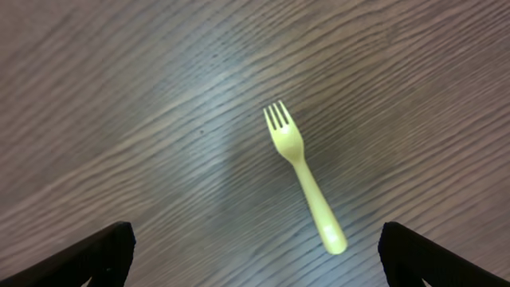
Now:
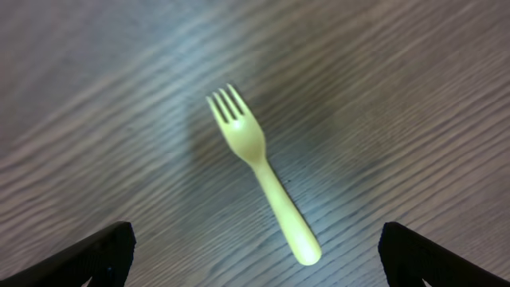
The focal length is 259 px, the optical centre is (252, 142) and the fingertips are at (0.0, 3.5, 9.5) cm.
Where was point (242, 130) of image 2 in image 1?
[287, 135]
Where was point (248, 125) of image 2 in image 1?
[291, 132]
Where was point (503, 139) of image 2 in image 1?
[503, 154]
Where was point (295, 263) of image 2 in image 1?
[324, 253]
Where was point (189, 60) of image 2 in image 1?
[250, 83]
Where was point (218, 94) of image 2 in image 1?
[271, 107]
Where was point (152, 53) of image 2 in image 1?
[224, 76]
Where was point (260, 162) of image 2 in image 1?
[299, 162]
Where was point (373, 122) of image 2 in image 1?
[389, 135]
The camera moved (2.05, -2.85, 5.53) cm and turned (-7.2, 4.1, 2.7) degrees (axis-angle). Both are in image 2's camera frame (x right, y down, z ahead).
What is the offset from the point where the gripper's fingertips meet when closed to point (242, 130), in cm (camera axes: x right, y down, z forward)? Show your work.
Same point in image 1: (287, 135)
Lens distortion: small
Corrected for the turn = (287, 135) rotated by (7.2, -4.1, -2.7) degrees = (267, 101)
Shift in y = 101 - 130 = -29 px
Pixels from centre = 101 - 142 = -41 px
Depth = (focal length * move down - pixels from centre * move ahead) / shift = (259 * (-2.85) - (-41) * 5.53) / (-29) = (-738.15 - (-226.73)) / (-29) = -511.42 / (-29) = 17.6 cm
Right of the camera = (x - centre x) * depth / focal length = (242 - 252) * 17.6 / 259 = -0.7 cm
Down from the camera = (y - centre y) * depth / focal length = (130 - 142) * 17.6 / 259 = -0.8 cm
From the fingertips = (right, down, depth) - fingertips = (-0.7, -0.8, 17.6) - (0.0, 3.5, 9.5) = (-0.7, -4.3, 8.1) cm
Between the fingers? no
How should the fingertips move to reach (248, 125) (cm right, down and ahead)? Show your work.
Same point in image 1: (291, 132)
Lens distortion: small
Corrected for the turn = (291, 132) rotated by (7.2, -4.1, -2.7) degrees = (271, 98)
Shift in y = 98 - 125 = -27 px
Pixels from centre = 98 - 142 = -44 px
Depth = (focal length * move down - pixels from centre * move ahead) / shift = (259 * (-2.85) - (-44) * 5.53) / (-27) = (-738.15 - (-243.32)) / (-27) = -494.83 / (-27) = 18.3 cm
Right of the camera = (x - centre x) * depth / focal length = (248 - 252) * 18.3 / 259 = -0.3 cm
Down from the camera = (y - centre y) * depth / focal length = (125 - 142) * 18.3 / 259 = -1.2 cm
From the fingertips = (right, down, depth) - fingertips = (-0.3, -1.2, 18.3) - (0.0, 3.5, 9.5) = (-0.3, -4.7, 8.8) cm
Between the fingers? no
